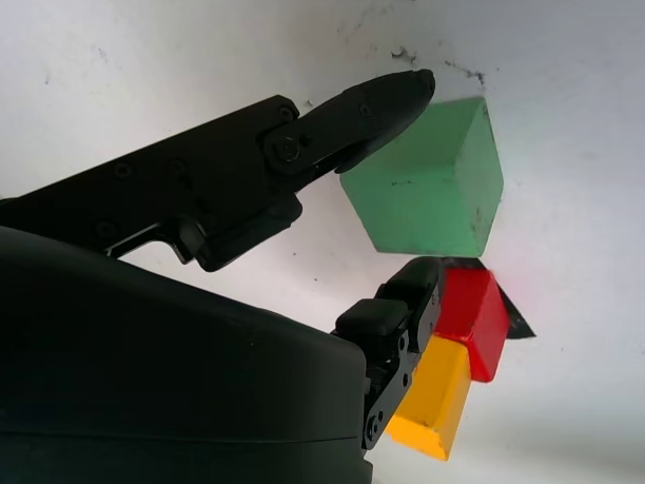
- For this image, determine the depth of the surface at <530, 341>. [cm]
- 27.9 cm
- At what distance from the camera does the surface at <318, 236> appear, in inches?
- 12.3 in
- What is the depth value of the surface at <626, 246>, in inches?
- 7.6 in
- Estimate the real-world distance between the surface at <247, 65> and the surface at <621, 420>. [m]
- 0.351 m
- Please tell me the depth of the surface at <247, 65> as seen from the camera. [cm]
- 22.4 cm
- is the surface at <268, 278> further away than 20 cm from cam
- yes
